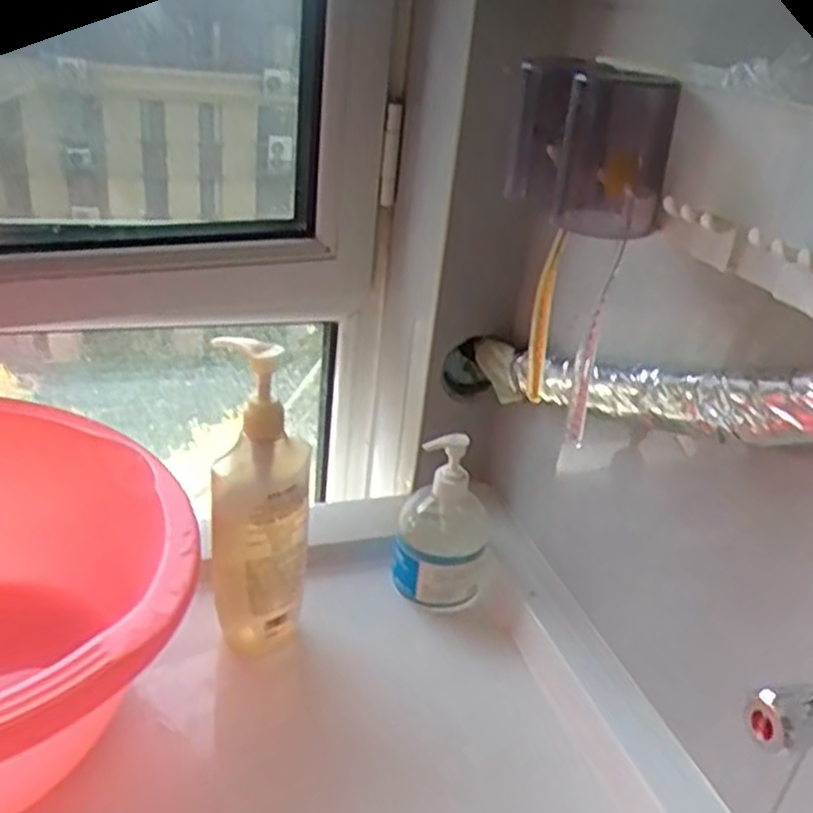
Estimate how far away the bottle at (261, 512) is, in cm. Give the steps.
Edge pixels: (259, 340), (259, 649)
Actual size ≈ 24.7 cm
Size in the image = 649 - 340 = 309 px
Focal length ≈ 800 px
Depth = focal length × actual size / size in the image = 800 × 24.7 / 309 = 63.9 cm
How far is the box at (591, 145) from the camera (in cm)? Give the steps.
Edge pixels: (604, 61), (576, 234)
Actual size ≈ 10.3 cm
Size in the image = √((604 - 576)² + (234 - 61)²) = 175 px
Depth = focal length × actual size / size in the image = 800 × 10.3 / 175 = 47.1 cm
